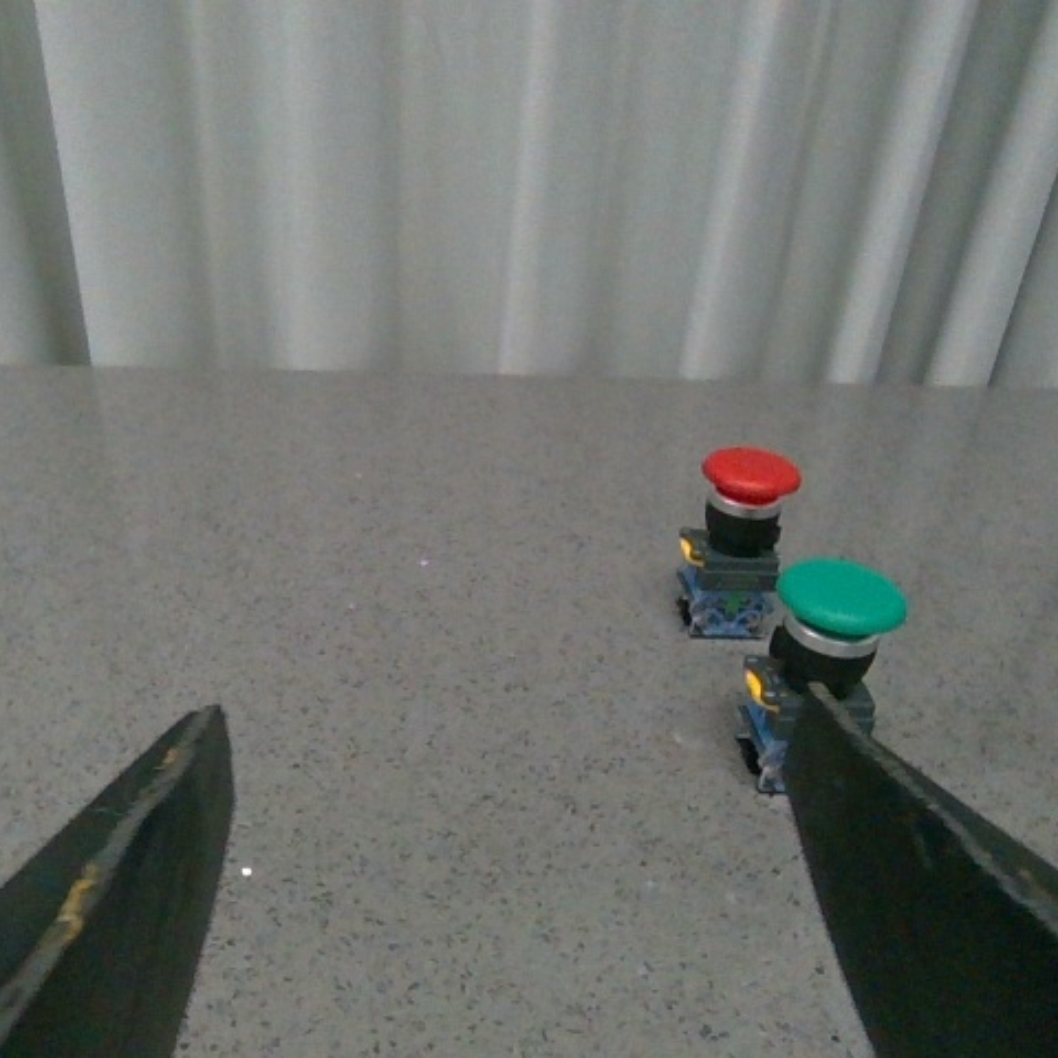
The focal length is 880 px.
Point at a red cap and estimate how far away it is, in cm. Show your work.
Location: (750, 474)
Endpoints: (706, 477), (801, 477)
Apparent size = 801 - 706 = 95 px
Physical size ≈ 3.6 cm
Distance = focal length * physical size / apparent size = 880 * 3.6 / 95 = 33.3 cm
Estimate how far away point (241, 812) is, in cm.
29.1
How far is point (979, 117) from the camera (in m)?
0.599
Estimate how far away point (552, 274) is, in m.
0.646
